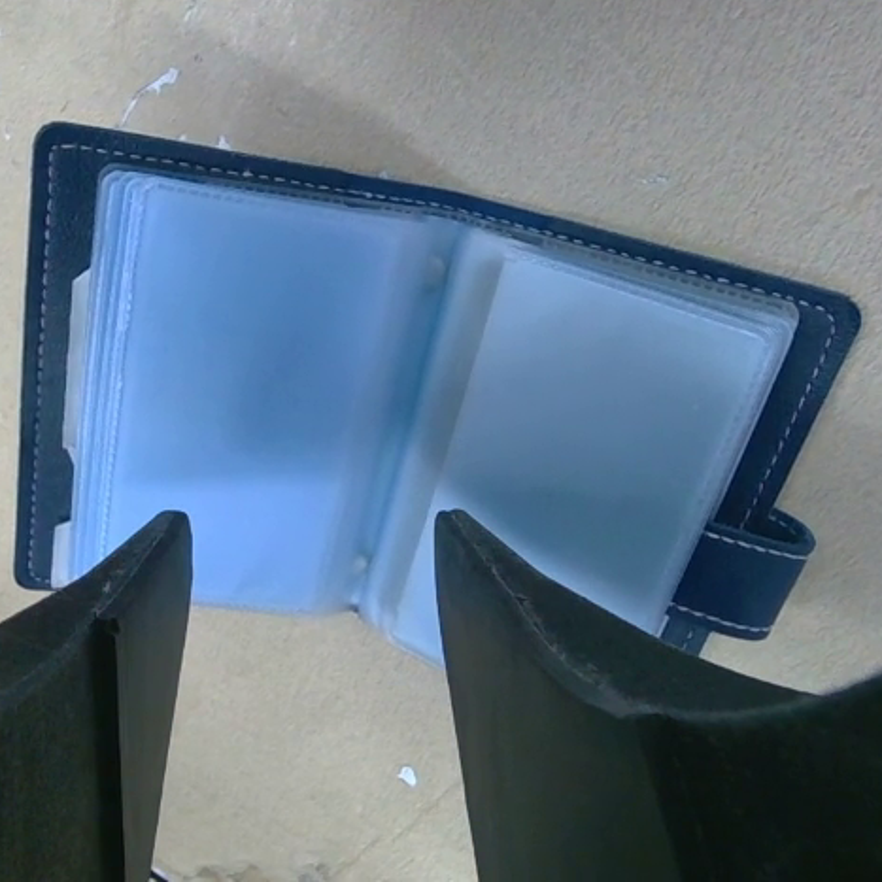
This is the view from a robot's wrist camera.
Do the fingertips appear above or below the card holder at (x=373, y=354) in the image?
below

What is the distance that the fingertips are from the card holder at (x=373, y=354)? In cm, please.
3.9 centimeters

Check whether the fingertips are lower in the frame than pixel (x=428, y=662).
no

